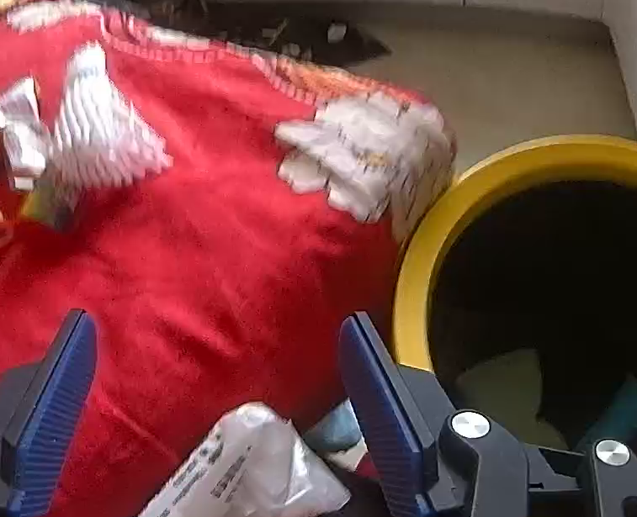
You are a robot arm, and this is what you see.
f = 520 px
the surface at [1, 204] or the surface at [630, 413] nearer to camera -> From the camera's viewpoint, the closer of the surface at [1, 204] and the surface at [630, 413] is the surface at [1, 204].
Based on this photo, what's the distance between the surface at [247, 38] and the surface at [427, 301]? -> distance from the surface at [247, 38] to the surface at [427, 301] is roughly 1.403m
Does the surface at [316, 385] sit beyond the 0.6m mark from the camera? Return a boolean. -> False
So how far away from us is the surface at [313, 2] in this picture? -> The surface at [313, 2] lies at roughly 1.453m from the camera.
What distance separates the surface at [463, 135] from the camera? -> From the look of it, the surface at [463, 135] is 1.110m from the camera.
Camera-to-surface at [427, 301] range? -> The depth of the surface at [427, 301] is 0.283m.
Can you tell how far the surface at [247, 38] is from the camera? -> Seen from the camera, the surface at [247, 38] lies at a depth of 1.471m.
